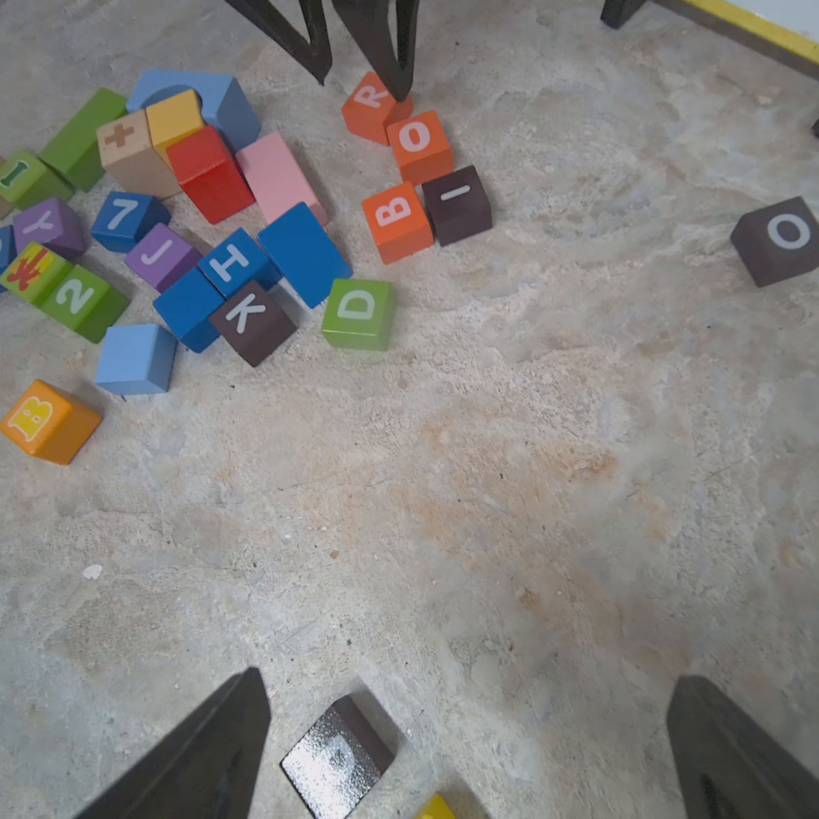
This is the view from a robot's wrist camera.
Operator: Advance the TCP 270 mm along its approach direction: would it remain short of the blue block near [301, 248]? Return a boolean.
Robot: False
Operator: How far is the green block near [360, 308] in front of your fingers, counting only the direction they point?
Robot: 17 cm
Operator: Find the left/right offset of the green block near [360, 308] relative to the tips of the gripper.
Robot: 6 cm to the left
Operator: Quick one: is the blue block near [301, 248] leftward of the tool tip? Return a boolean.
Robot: True
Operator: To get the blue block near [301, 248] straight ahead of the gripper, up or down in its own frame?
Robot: Up
